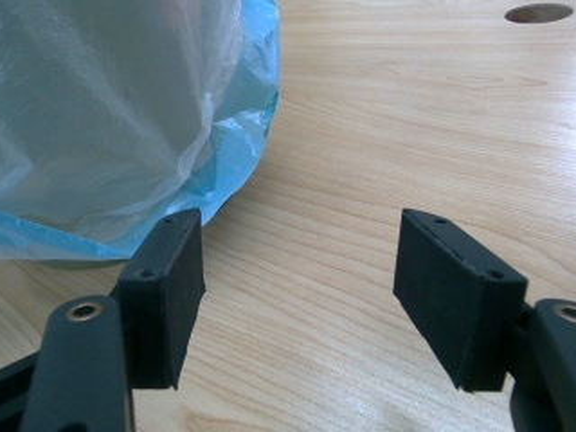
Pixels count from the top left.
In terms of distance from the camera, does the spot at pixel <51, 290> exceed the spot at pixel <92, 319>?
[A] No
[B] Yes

B

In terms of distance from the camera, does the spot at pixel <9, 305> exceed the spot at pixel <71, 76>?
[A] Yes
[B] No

A

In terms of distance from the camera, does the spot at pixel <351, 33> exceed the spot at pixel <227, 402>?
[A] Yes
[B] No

A

